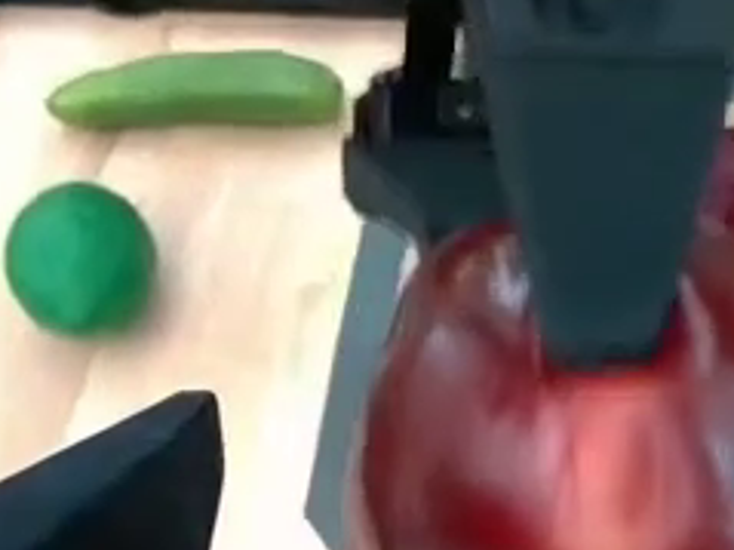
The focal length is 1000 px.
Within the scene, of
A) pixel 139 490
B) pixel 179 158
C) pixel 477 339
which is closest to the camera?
pixel 139 490

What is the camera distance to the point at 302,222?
53.5cm

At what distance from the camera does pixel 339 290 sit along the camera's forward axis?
0.511m

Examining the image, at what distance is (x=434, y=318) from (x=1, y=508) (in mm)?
54

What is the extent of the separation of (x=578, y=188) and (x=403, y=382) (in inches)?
1.22

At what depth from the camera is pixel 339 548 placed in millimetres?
444

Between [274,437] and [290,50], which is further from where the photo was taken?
[290,50]

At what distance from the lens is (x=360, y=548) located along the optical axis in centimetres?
12.0

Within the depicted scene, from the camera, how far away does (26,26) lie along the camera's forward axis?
2.106ft

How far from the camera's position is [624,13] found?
4.27 inches

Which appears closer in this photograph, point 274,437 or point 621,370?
point 621,370

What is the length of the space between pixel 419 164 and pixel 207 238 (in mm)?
359

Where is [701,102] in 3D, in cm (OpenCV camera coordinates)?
(3.7, -1.9, 10.7)

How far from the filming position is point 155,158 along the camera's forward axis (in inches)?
22.59

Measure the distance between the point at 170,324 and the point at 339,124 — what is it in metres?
0.145

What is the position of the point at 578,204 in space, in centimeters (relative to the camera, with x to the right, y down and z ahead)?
(2.3, -0.8, 10.6)

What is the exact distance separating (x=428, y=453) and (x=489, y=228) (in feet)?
0.111

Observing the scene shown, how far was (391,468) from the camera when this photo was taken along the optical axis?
115mm

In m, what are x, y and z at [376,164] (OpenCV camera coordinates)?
(0.002, -0.021, 0.195)

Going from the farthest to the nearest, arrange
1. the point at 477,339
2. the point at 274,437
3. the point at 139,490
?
the point at 274,437
the point at 477,339
the point at 139,490

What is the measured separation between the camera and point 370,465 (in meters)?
0.119

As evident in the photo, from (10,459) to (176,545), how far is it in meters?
0.430

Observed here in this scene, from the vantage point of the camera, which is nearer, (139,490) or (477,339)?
(139,490)
